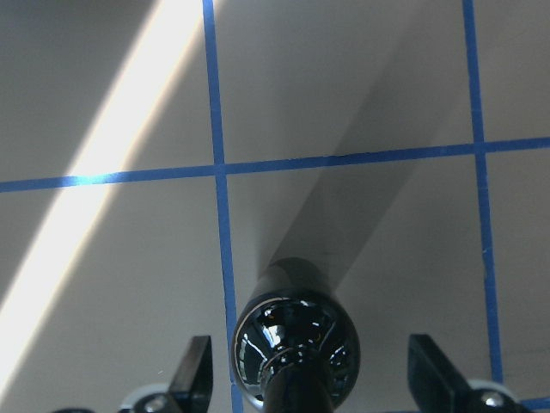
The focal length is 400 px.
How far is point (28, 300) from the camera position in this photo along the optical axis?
37.4 cm

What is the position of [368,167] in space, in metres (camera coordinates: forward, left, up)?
(0.368, -0.083, 0.035)

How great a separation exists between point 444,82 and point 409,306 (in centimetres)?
20.9

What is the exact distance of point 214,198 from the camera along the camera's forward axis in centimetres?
37.1

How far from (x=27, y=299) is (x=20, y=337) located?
3.7 cm

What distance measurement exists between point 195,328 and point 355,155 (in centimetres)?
21.9

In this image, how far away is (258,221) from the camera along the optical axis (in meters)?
0.370

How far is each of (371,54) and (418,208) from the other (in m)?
0.148

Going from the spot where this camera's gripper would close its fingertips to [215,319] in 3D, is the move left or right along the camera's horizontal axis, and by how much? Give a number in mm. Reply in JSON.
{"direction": "left", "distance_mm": 71}

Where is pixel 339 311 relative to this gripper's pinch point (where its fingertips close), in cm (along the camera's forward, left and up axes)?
(5.7, -2.1, 0.0)

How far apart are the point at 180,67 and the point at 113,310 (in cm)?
23.5

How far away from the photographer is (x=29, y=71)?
373 millimetres

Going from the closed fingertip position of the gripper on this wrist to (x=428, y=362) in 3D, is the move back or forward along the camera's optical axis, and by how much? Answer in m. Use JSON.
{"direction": "back", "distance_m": 0.032}

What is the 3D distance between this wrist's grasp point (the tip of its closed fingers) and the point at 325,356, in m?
0.045

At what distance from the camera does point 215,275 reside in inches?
14.59

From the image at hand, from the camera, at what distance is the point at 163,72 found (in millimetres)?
371

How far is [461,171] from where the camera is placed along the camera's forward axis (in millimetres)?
366

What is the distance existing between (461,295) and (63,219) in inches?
14.87

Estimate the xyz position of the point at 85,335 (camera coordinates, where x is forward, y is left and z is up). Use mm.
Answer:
(373, 182, -122)

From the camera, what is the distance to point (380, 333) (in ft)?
1.205

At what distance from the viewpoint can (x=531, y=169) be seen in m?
0.364

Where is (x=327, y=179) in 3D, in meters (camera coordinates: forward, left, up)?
(0.368, -0.045, 0.024)
